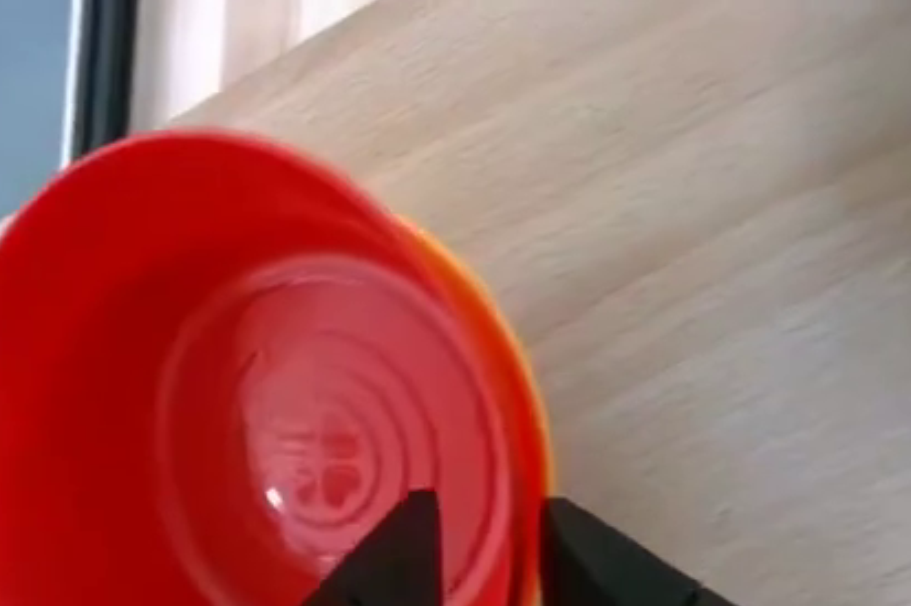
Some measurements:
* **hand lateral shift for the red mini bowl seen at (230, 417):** 60 mm left.
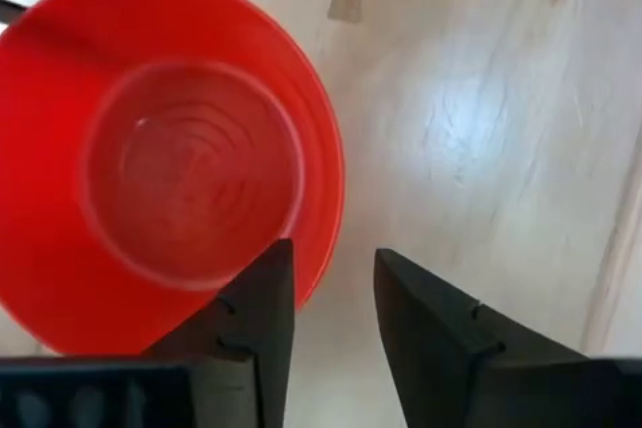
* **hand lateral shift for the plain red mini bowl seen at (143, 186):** 67 mm left.
